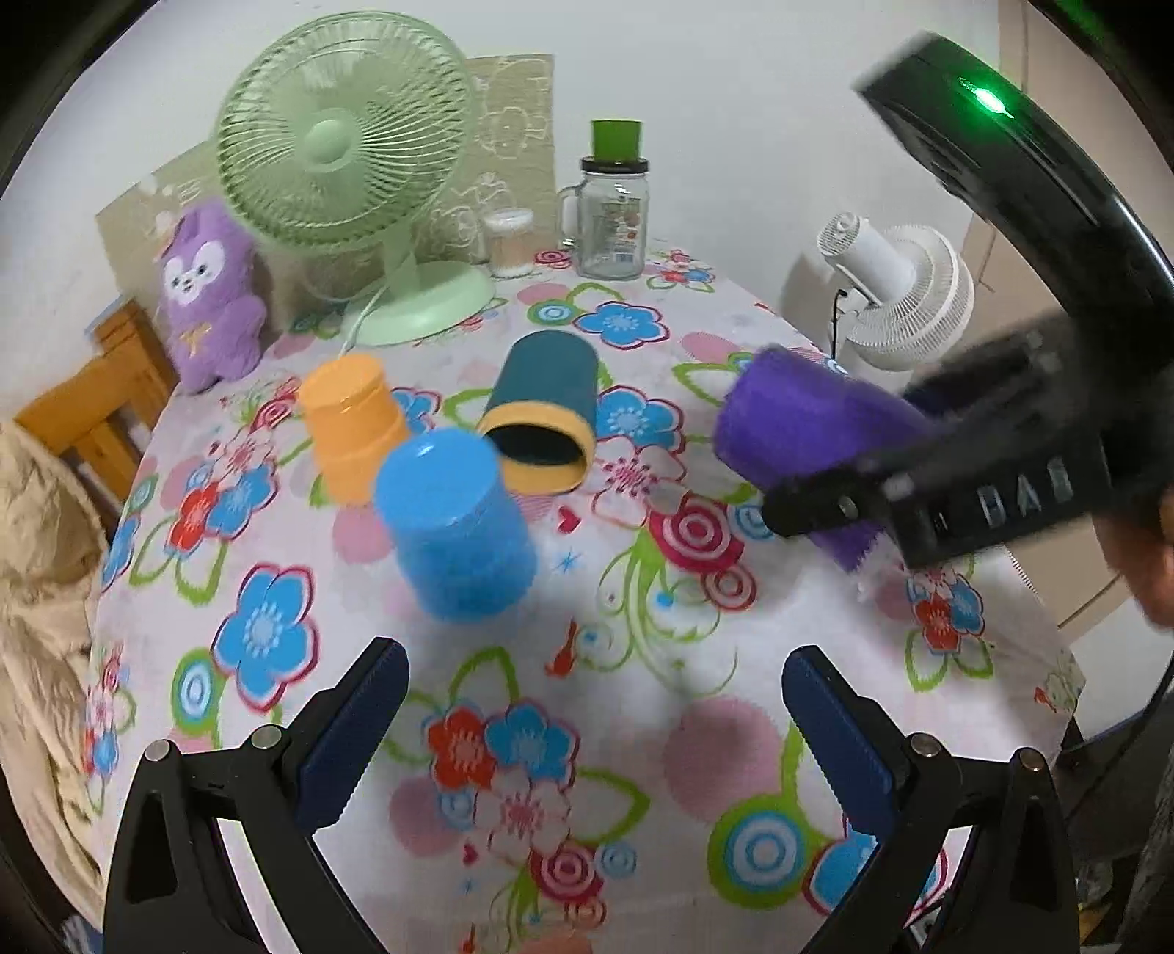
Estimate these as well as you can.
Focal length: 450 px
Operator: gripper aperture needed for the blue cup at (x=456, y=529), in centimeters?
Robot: Maybe 5.4 cm.
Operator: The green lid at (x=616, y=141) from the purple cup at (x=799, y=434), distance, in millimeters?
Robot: Around 408 mm.
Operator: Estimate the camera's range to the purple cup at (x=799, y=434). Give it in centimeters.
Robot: That's 13.4 cm.
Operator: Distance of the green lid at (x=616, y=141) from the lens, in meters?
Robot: 0.341 m.
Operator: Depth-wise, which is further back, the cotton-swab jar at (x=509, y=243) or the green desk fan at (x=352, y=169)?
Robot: Farther: the cotton-swab jar
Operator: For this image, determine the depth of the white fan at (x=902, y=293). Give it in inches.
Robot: Close to 21.1 in.
